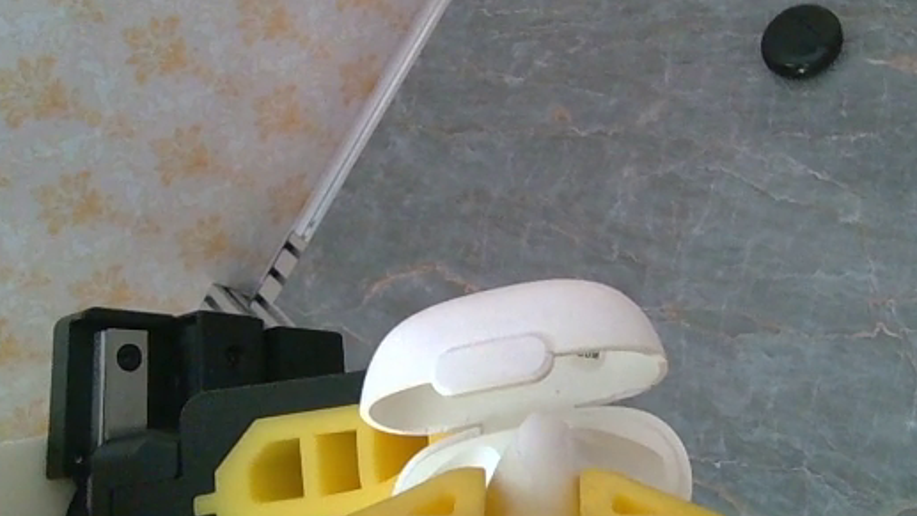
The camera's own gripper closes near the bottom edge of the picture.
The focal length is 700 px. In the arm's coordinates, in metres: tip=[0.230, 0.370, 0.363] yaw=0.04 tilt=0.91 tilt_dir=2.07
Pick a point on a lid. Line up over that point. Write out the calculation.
Lid: at (485, 359)
Going straight down, the gripper lands at: (536, 503)
Error right in the picture ≈ -0.004 m
Error up in the picture ≈ 0.019 m
Picture right, in the arm's axes = (cos(yaw), sin(yaw)) = (cos(0.04), sin(0.04)) = (0.999, 0.040)
Picture up, in the arm's axes = (-sin(yaw), cos(yaw)) = (-0.040, 0.999)
Move = error right · picture right + error up · picture up = -0.004 · (0.999, 0.040) + 0.019 · (-0.040, 0.999) = (-0.005, 0.019) m
New position = tip + move = (0.230, 0.370) + (-0.005, 0.019) = (0.225, 0.389) m
Distance to move = √((-0.005)² + 0.019²) = 0.01965 m
Lined up before moving (within 0.02 m)? 0.01965 < 0.02, so yes
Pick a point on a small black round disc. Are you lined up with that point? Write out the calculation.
Small black round disc: at (800, 45)
Going straight down, the gripper lands at: (536, 503)
Error right in the picture ≈ 0.011 m
Error up in the picture ≈ 0.263 m
Picture right, in the arm's axes = (cos(yaw), sin(yaw)) = (cos(0.04), sin(0.04)) = (0.999, 0.040)
Picture up, in the arm's axes = (-sin(yaw), cos(yaw)) = (-0.040, 0.999)
Move = error right · picture right + error up · picture up = 0.011 · (0.999, 0.040) + 0.263 · (-0.040, 0.999) = (0.000, 0.263) m
New position = tip + move = (0.230, 0.370) + (0.000, 0.263) = (0.230, 0.633) m
Distance to move = √(0.000² + 0.263²) = 0.263 m
Lined up (within 0.02 m)? 0.263 ≥ 0.02, so no
